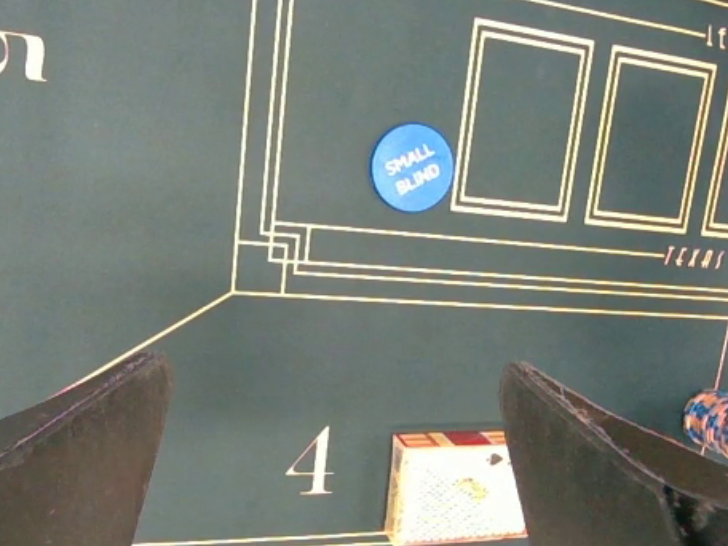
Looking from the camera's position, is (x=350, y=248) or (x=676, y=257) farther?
(x=676, y=257)

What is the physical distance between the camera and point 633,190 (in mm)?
403

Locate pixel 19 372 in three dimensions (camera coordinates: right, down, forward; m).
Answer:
(-0.178, 0.052, 0.318)

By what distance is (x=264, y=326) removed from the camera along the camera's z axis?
0.350 m

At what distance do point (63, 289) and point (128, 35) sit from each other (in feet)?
0.429

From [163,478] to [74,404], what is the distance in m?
0.266

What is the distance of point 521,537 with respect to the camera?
0.405 metres

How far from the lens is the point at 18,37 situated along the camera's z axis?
0.295 m

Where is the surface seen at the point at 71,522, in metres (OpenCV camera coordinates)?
(-0.047, 0.040, 0.098)

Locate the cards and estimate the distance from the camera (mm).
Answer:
(460, 484), 377 mm

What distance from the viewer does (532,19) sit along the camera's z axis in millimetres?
366

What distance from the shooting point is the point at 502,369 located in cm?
39.7

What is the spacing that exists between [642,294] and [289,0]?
0.937ft

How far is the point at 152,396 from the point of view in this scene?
0.138 m

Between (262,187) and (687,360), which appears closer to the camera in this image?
(262,187)

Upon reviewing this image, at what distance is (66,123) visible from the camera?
0.307 m

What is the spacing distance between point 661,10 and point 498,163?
140mm

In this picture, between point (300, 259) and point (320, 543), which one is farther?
point (320, 543)
